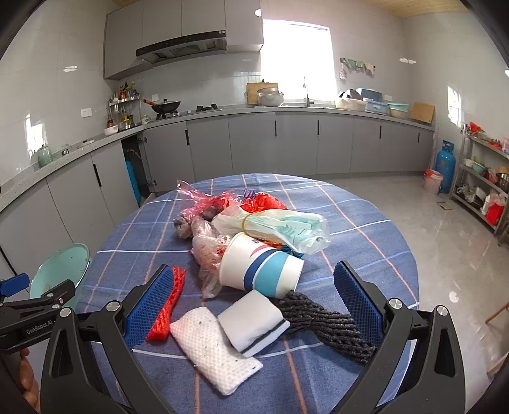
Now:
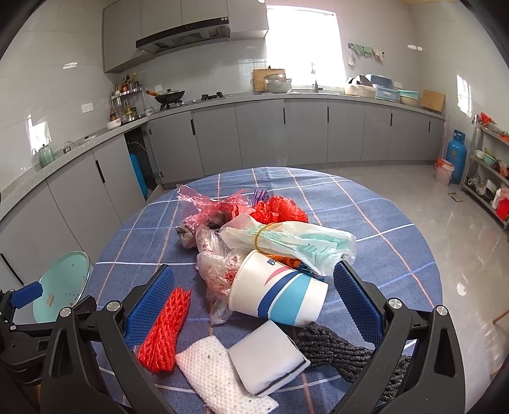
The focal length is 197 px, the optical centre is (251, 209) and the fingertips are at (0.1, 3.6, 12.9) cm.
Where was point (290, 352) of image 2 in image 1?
[271, 310]
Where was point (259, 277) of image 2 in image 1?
[245, 251]
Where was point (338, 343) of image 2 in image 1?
[315, 307]
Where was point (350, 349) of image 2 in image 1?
[325, 313]
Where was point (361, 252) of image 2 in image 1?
[337, 241]
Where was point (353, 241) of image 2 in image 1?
[324, 223]
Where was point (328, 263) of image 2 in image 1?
[304, 243]
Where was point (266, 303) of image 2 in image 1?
[250, 274]
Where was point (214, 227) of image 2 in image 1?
[208, 219]
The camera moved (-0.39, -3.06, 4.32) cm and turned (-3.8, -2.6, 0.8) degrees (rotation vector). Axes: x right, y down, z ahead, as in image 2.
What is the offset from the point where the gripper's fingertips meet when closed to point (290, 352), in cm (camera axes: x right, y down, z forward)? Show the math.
In image 1: (271, 310)
Lens distortion: too large to triangulate
Depth by eye ≈ 11.8 cm
Right of the camera ≈ 2.9 cm
Down from the camera ≈ 10.8 cm
Offset = (right, down, depth) - fingertips = (2.9, 10.8, 11.8) - (0.1, 3.6, 12.9) = (2.8, 7.2, -1.1) cm
Between the fingers? no
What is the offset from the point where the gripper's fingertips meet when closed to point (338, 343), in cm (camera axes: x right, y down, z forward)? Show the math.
In image 1: (315, 307)
Lens distortion: too large to triangulate
Depth by eye ≈ 12.7 cm
Right of the camera ≈ 7.4 cm
Down from the camera ≈ 11.4 cm
Offset = (right, down, depth) - fingertips = (7.4, 11.4, 12.7) - (0.1, 3.6, 12.9) = (7.3, 7.8, -0.2) cm
Between the fingers? no
